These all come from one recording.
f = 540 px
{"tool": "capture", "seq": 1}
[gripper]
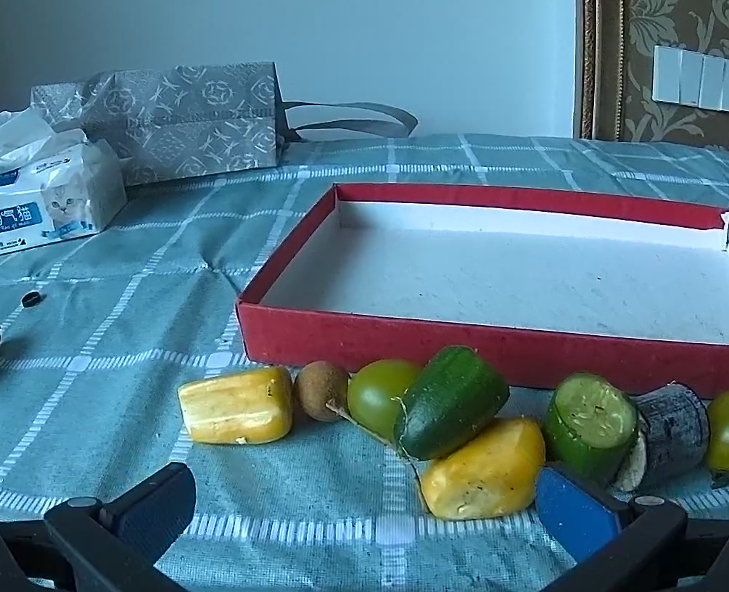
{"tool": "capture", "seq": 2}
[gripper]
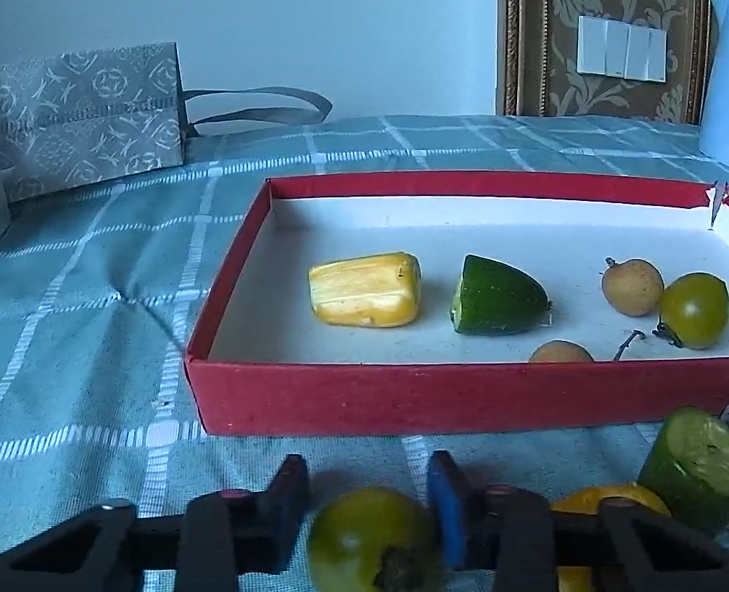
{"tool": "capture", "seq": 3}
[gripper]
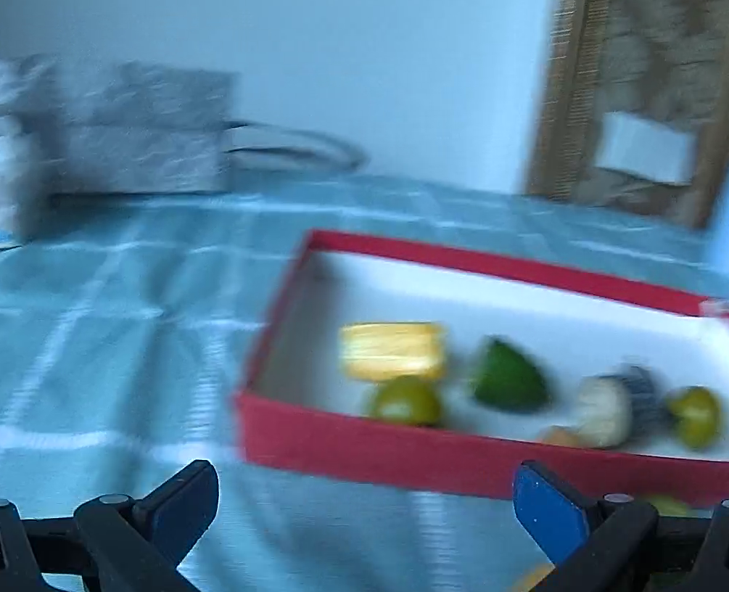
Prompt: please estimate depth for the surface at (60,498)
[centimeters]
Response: I'd say 16.6 centimeters.

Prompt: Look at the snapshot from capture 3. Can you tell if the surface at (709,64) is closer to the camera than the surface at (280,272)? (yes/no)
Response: no

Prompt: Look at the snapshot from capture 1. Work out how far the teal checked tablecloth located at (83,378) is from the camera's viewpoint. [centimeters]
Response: The depth is 26.8 centimeters.

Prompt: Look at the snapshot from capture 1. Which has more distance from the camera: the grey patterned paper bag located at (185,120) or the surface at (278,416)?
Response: Farther: the grey patterned paper bag located at (185,120)

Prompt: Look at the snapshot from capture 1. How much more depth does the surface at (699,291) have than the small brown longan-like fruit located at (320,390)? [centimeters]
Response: Around 8.9 centimeters deeper.

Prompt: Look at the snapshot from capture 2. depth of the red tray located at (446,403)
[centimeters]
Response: It's roughly 17.1 centimeters from the lens.

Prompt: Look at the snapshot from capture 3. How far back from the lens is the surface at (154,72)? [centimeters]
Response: Close to 44.1 centimeters.

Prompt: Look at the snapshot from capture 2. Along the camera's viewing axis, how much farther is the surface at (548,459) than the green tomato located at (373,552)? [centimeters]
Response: Depth difference is 6.3 centimeters.

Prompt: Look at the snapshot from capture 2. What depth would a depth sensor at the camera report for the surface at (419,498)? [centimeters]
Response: Around 16.2 centimeters.

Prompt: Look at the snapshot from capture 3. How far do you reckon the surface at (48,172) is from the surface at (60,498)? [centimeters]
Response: Roughly 36.4 centimeters in a straight line.

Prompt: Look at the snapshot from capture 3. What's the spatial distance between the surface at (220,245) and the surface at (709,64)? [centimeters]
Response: ~84.2 centimeters

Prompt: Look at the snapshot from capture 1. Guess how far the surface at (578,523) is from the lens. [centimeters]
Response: That's 10.6 centimeters.

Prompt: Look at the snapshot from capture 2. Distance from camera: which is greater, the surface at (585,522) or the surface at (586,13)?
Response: The surface at (586,13) is the farther one.

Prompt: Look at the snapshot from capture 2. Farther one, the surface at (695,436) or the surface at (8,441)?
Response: The farther one is the surface at (8,441).

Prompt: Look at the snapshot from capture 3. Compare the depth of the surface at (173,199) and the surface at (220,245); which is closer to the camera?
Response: The surface at (220,245) sits closer.

